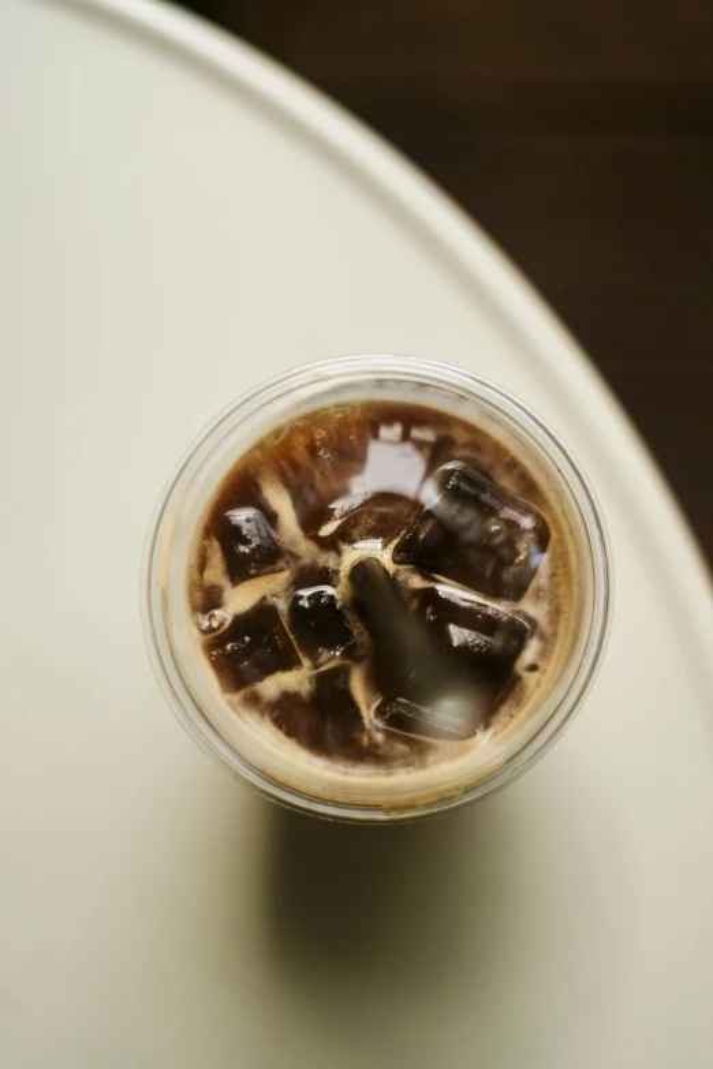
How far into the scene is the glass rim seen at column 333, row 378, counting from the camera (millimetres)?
310 mm.

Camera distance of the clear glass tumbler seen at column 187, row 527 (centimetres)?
30.8 cm.

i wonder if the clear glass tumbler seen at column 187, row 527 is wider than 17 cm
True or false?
False.

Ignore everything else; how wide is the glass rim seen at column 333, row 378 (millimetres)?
93 mm.

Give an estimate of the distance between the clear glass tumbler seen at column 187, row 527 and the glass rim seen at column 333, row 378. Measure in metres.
0.042 m.

